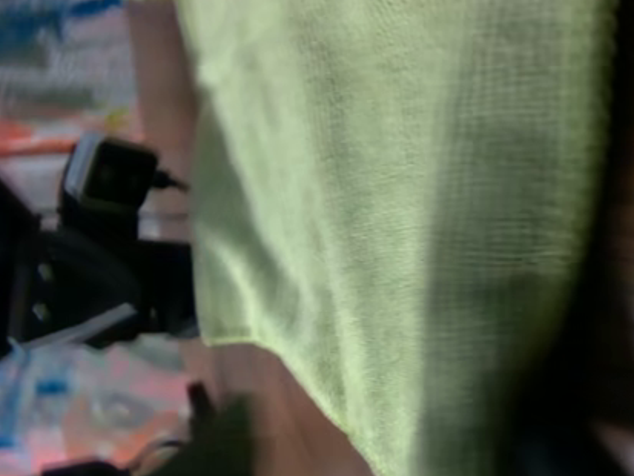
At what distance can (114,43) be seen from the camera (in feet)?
3.891

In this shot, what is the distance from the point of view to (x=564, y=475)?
2.42 inches

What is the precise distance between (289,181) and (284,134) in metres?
0.019

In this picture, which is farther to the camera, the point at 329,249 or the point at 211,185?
the point at 211,185

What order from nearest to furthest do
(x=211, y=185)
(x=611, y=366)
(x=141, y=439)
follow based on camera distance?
(x=611, y=366), (x=211, y=185), (x=141, y=439)

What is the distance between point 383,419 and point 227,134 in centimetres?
17.0

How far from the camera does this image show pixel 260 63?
0.632 ft

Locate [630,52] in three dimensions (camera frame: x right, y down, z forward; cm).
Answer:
(4.0, -2.4, 6.0)

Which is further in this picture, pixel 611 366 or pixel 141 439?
pixel 141 439

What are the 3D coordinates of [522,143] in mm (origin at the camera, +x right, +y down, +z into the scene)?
(32, -15, 75)

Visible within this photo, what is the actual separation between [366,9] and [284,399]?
206 mm

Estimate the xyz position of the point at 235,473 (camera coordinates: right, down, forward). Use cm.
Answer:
(-1.3, 3.8, 8.1)

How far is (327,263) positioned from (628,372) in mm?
103

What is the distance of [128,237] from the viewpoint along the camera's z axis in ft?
1.083

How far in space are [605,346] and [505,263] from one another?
0.065 feet

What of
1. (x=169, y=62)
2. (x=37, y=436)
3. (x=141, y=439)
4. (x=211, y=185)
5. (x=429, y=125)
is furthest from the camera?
(x=141, y=439)

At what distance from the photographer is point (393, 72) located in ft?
0.360

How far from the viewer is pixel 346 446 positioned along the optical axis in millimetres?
188

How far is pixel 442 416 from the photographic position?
3.61 inches

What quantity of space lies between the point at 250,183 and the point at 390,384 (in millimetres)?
134

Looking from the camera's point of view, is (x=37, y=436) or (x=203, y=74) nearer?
(x=203, y=74)

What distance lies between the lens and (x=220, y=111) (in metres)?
0.268

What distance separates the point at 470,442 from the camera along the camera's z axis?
8.8 cm
